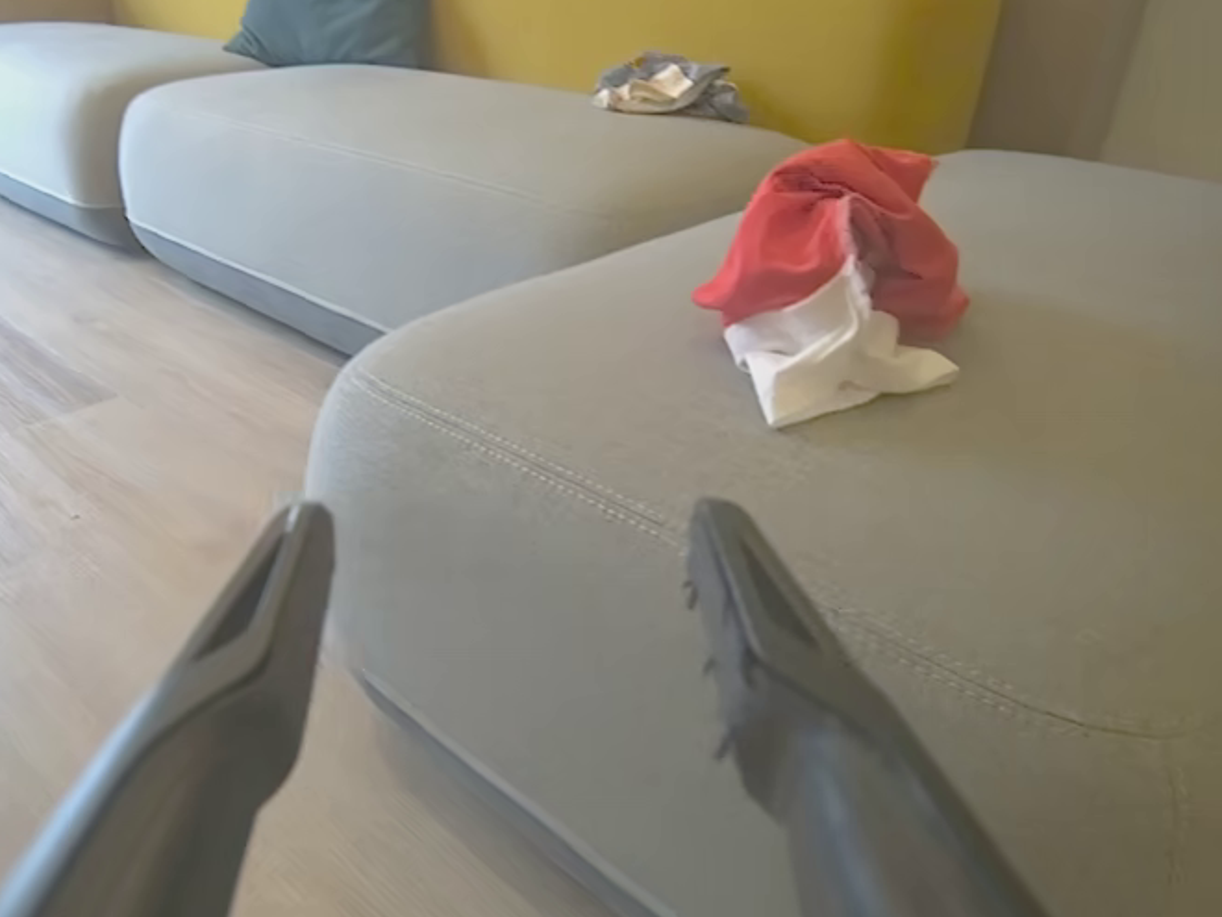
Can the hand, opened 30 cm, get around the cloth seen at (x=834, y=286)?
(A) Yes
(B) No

(A) Yes

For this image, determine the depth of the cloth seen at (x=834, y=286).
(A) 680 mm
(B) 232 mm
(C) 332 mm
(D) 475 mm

(D) 475 mm

